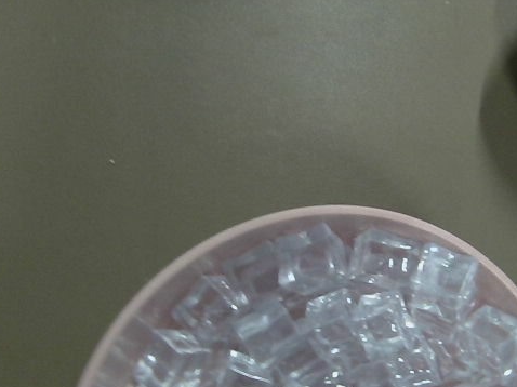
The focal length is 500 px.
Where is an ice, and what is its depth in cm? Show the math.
Position in the image: (384, 259)
Edge pixels: (354, 249), (415, 269)
Span in pixels = √((415 − 354)² + (269 − 249)²) = 64 px
Actual span ≈ 2.7 cm
Distance = focal length × actual span / span in pixels = 500 × 2.7 / 64 = 21.1 cm
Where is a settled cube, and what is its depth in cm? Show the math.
Position in the image: (445, 288)
Edge pixels: (415, 274), (475, 295)
Span in pixels = √((475 − 415)² + (295 − 274)²) = 64 px
Actual span ≈ 2.8 cm
Distance = focal length × actual span / span in pixels = 500 × 2.8 / 64 = 21.9 cm
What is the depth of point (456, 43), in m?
0.310
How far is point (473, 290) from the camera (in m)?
0.212
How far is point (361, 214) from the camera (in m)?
0.189
